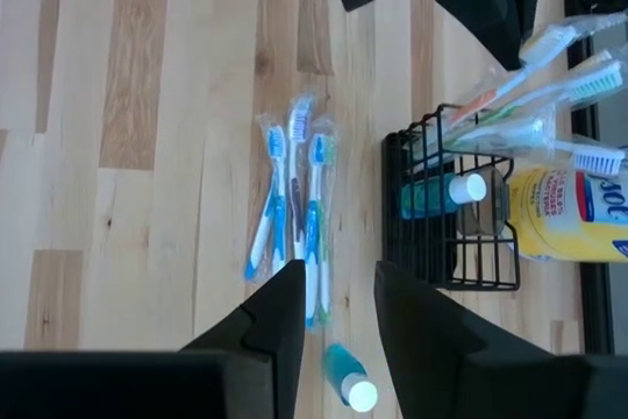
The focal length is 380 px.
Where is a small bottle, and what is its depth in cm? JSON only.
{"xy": [355, 389], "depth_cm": 27.8}
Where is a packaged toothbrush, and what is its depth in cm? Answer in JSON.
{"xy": [266, 256], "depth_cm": 35.2}
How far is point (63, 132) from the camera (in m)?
0.327
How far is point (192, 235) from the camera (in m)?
0.345
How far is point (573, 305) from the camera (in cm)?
44.6
